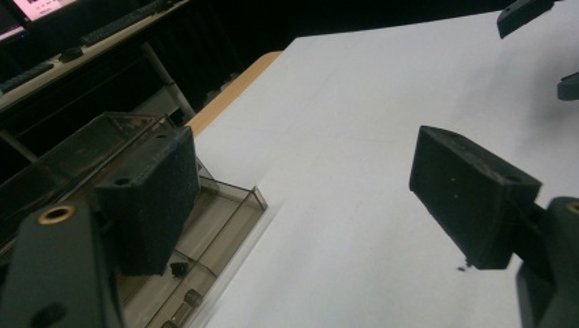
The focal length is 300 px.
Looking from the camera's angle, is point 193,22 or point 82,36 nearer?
point 82,36

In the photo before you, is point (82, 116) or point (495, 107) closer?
point (495, 107)

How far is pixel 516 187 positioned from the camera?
0.068m

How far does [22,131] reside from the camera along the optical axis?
4.181 ft

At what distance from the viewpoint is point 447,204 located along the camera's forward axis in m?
0.090

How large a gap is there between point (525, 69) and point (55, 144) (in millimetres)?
1711

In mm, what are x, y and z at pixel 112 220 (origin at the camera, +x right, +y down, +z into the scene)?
(-43, 14, 71)

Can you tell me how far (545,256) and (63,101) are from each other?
68.60 inches

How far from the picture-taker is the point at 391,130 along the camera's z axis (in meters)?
0.307

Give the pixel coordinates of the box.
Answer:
(226,208)

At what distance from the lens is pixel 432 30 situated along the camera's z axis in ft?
1.454

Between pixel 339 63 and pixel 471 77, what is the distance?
0.647 ft

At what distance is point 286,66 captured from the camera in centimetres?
53.1

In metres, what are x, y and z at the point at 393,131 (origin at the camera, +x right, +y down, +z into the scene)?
(0.107, -0.033, 0.305)

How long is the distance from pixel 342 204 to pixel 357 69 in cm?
25.1

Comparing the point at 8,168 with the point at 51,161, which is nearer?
the point at 51,161

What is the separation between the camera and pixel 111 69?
148.7cm

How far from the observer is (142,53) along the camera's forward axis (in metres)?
1.583
